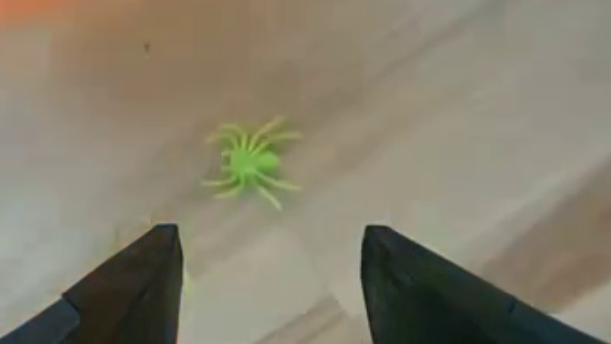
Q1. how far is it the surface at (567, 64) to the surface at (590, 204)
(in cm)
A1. 5.2 cm.

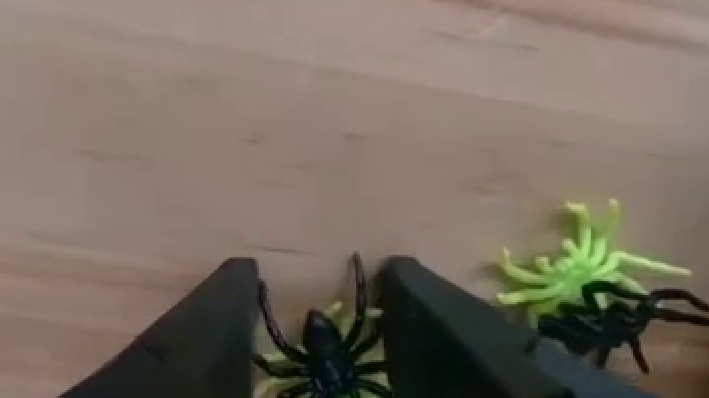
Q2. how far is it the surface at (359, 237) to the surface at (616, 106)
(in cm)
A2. 4.4 cm.

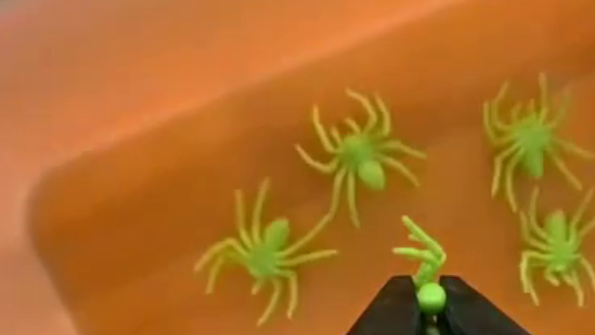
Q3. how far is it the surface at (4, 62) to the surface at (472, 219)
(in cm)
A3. 12.1 cm.

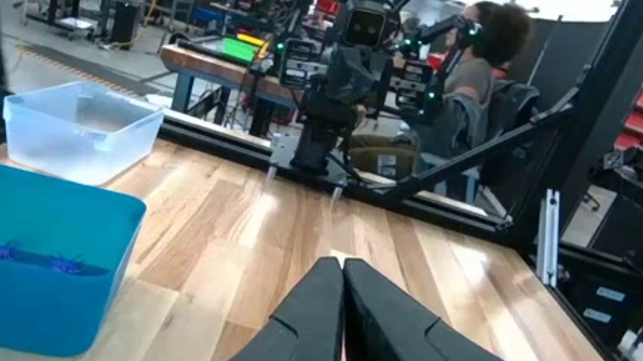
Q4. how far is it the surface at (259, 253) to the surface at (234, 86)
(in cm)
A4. 133.4 cm.

